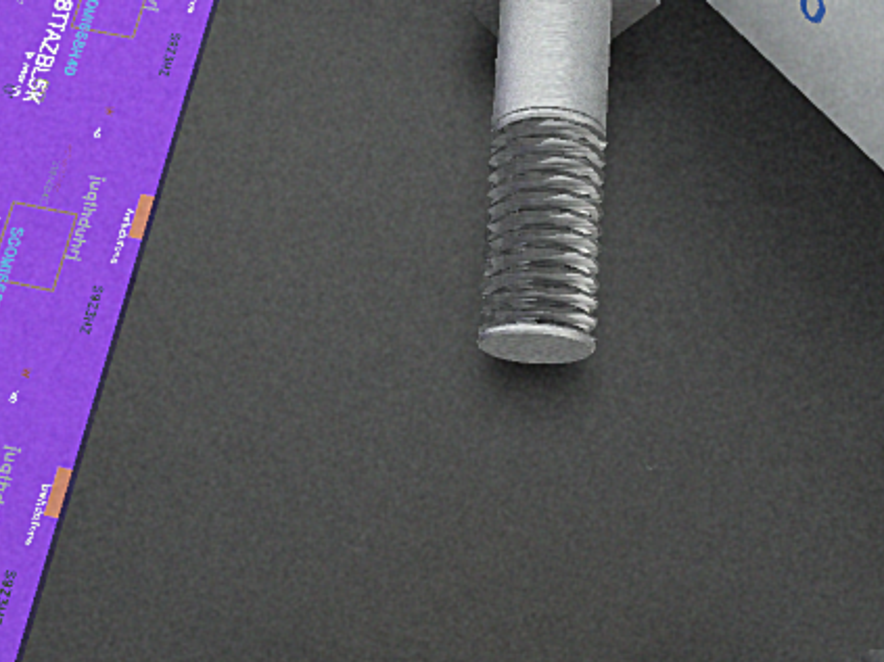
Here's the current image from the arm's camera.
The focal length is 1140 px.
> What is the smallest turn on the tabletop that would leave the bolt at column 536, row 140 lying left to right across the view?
86 deg.
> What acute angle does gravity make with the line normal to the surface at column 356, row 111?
0 deg.
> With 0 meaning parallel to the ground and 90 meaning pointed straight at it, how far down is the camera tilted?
73 deg.
